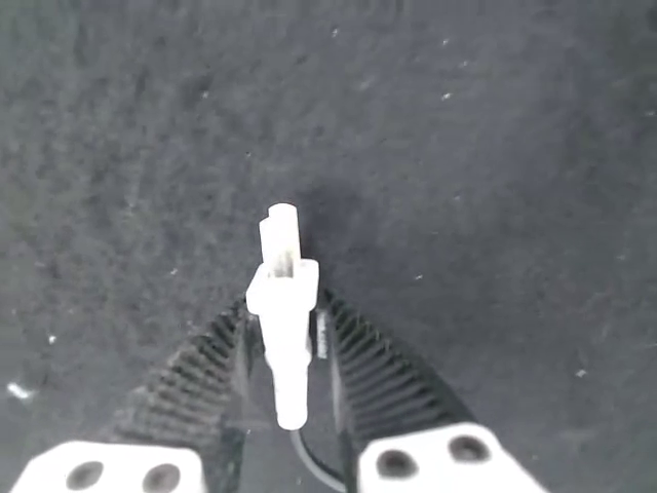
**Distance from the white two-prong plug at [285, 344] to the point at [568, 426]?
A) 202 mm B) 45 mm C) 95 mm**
C)

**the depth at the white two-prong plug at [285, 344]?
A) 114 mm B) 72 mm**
A)

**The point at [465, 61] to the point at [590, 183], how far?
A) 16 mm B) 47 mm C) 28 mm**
B)

